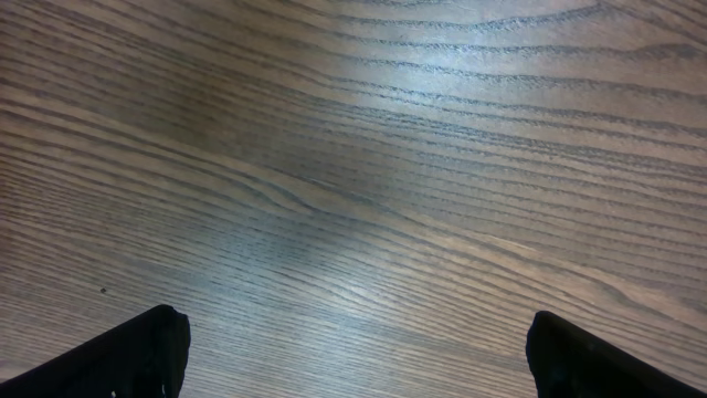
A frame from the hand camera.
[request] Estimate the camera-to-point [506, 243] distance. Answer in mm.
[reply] Roughly 201 mm.
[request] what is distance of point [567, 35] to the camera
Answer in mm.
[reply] The depth is 164 mm.
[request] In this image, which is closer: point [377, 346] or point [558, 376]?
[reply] Pretty sure it's point [558, 376].
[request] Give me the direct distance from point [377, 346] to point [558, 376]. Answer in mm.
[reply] Looks like 151 mm.
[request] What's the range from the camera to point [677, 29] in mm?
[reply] About 165 mm.
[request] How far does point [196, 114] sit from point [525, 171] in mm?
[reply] About 167 mm.
